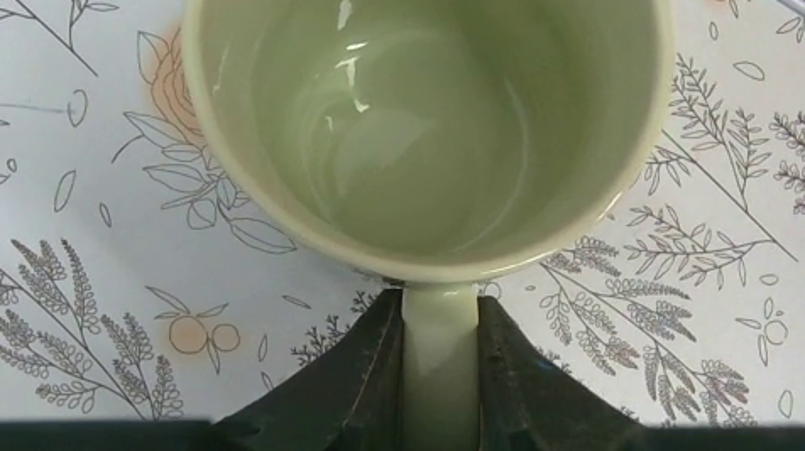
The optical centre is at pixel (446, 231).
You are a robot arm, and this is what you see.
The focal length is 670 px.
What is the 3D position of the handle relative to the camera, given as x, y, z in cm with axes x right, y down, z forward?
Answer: [-0.1, 3.1, 12.2]
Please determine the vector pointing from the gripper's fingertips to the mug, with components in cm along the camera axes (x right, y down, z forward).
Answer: [-0.3, -7.1, 1.8]
